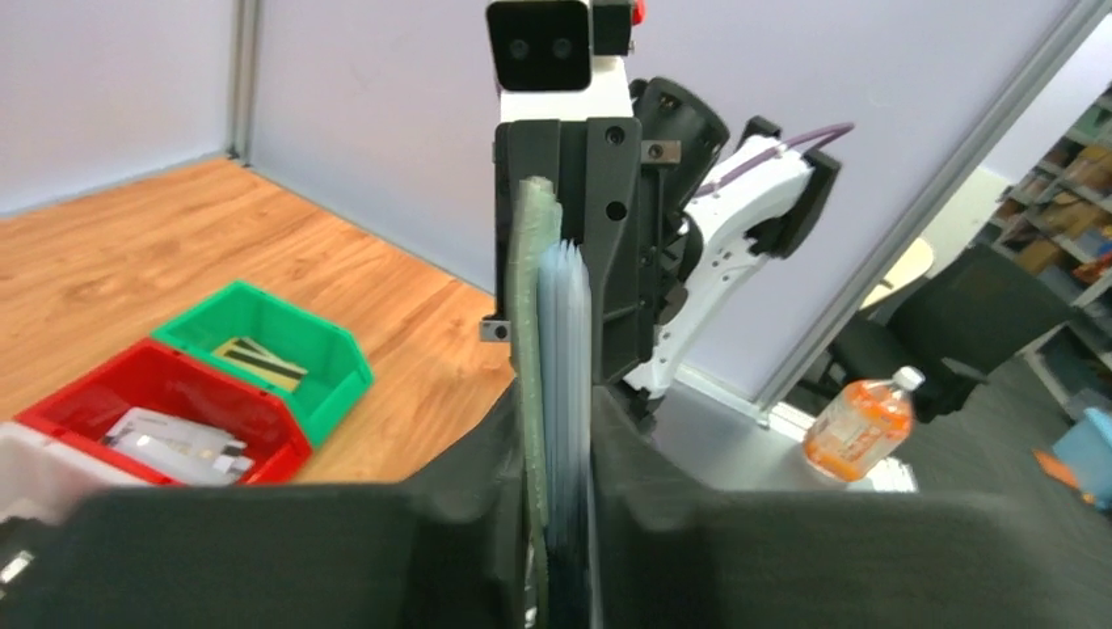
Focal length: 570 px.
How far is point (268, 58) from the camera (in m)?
0.914
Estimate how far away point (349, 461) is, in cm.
59.0
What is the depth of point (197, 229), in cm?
77.4
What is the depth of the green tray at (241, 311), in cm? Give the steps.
Actual size ~ 18.6 cm
Opposite edges: (202, 301), (353, 404)
Size in the image = sqrt((353 - 202)**2 + (404 - 301)**2) = 183 px
Depth = focal length * actual size / size in the image = 570 * 18.6 / 183 = 57.9 cm
